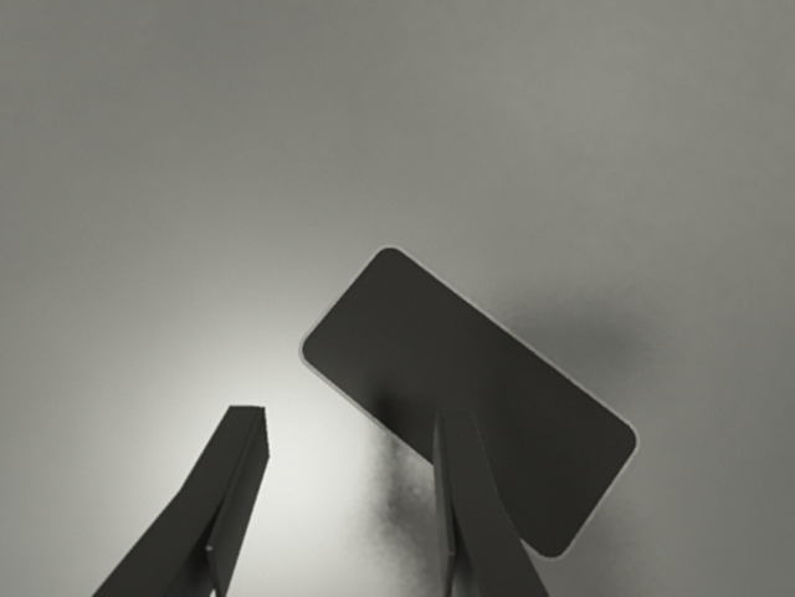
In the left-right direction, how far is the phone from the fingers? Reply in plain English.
Measured left/right from the fingertips, the phone sits 4.5 centimetres right.
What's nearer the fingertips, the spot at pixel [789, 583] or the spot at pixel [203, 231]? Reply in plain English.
Weighing the spot at pixel [789, 583] against the spot at pixel [203, 231], the one closer to the hand is the spot at pixel [203, 231].
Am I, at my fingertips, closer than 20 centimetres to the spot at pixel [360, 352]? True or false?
true
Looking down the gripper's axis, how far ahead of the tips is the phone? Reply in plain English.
In the pointing direction, the distance still to close between the jaws and the phone is 10.3 centimetres.
